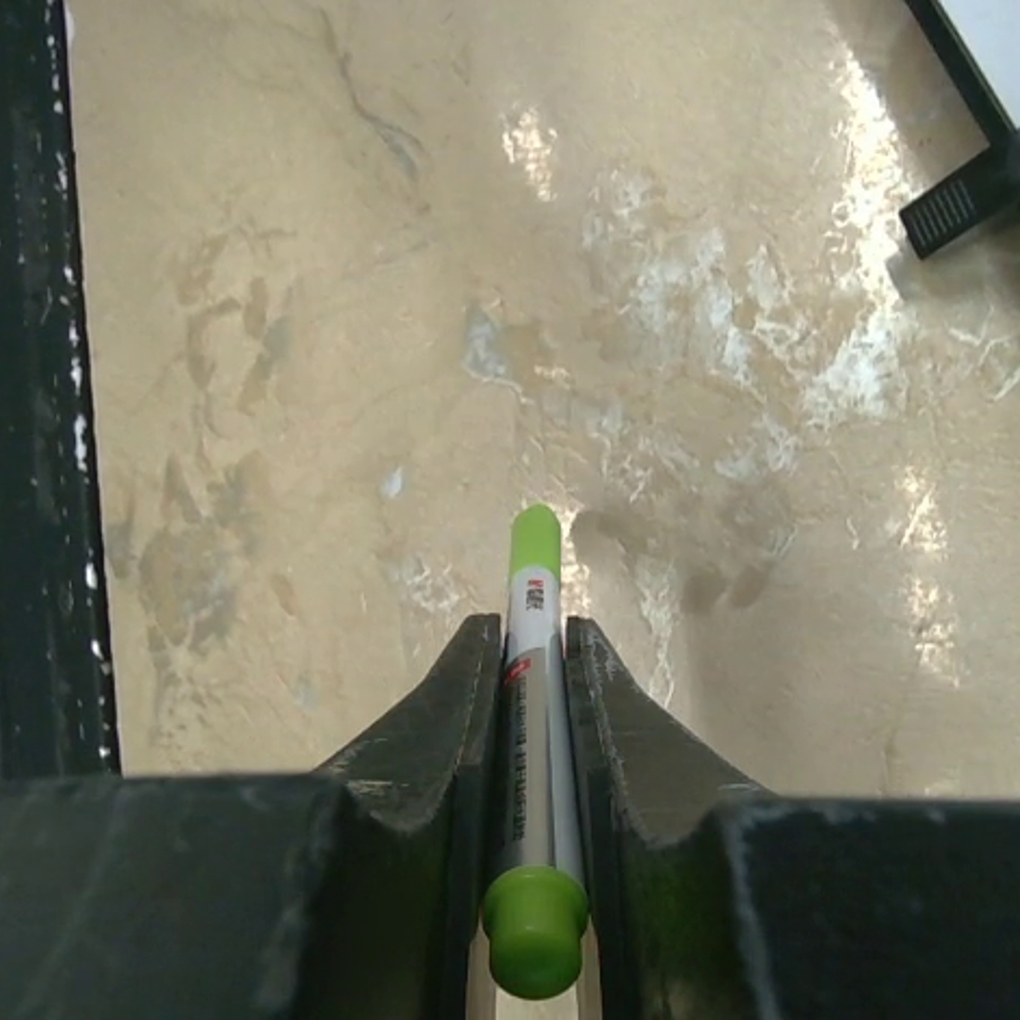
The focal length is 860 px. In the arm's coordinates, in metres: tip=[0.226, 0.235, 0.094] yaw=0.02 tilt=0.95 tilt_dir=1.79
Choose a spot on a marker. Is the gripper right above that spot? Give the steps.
Marker: pixel (533, 904)
Going straight down, the gripper lands at: (535, 635)
Gap right in the picture ≈ 0.018 m
Gap up in the picture ≈ -0.022 m
Picture right, in the arm's axes = (cos(yaw), sin(yaw)) = (cos(0.02), sin(0.02)) = (1.000, 0.020)
Picture up, in the arm's axes = (-sin(yaw), cos(yaw)) = (-0.020, 1.000)
Move = gap right · picture right + gap up · picture up = 0.018 · (1.000, 0.020) + (-0.022) · (-0.020, 1.000) = (0.018, -0.022) m
Goal = tip + move = (0.226, 0.235) + (0.018, -0.022) = (0.244, 0.213) m
Distance to move = √(0.018² + (-0.022)²) = 0.028 m
Lined up (within 0.02 m)? 0.028 ≥ 0.02, so no
